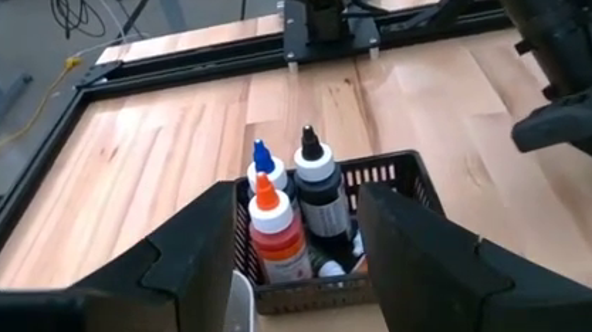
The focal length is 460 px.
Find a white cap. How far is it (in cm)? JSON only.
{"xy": [313, 170], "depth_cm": 31.7}
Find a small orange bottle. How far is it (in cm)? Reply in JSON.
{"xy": [277, 229], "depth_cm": 29.3}
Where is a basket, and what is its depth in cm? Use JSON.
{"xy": [398, 170], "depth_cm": 37.0}
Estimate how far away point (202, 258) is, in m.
0.07
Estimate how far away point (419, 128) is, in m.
0.47
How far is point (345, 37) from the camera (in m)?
0.61
